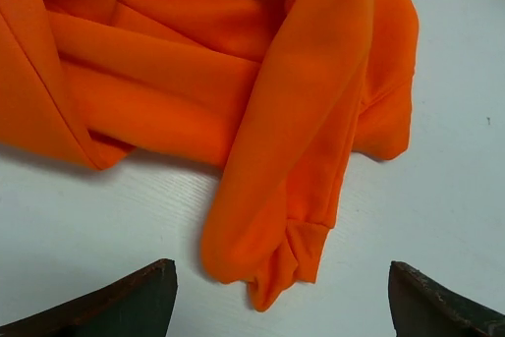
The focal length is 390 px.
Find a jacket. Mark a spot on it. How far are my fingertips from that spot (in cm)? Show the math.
Where the fingertips would meet: pixel (280, 270), depth ≈ 14.9 cm
Jacket: pixel (184, 76), depth ≈ 28.0 cm
Ahead = object depth - fingertip depth = 28.0 - 14.9 = 13.1 cm
Right of the fingertips ≈ -7.5 cm
Down from the fingertips ≈ -12.6 cm
Total distance = √(ahead² + right² + down²) = √(13.1² + (-7.5)² + (-12.6)²) = 19.7 cm
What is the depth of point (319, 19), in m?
0.252
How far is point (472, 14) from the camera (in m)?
0.417
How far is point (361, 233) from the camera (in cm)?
37.8
